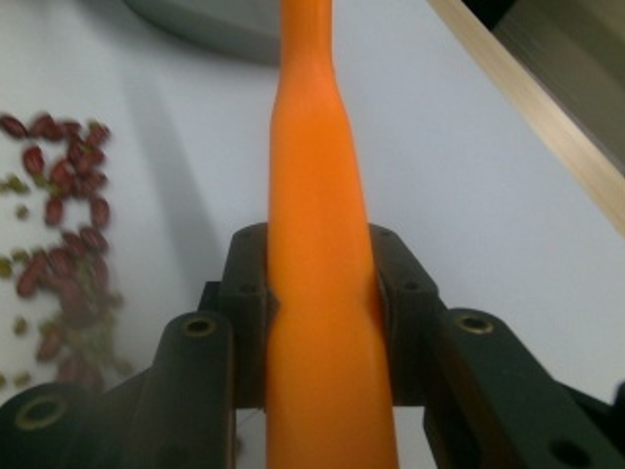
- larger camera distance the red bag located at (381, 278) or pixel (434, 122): Can't see any red bag
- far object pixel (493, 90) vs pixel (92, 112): Pixel (493, 90)
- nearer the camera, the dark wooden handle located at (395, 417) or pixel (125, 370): Dark wooden handle not found
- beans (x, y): (55, 208)
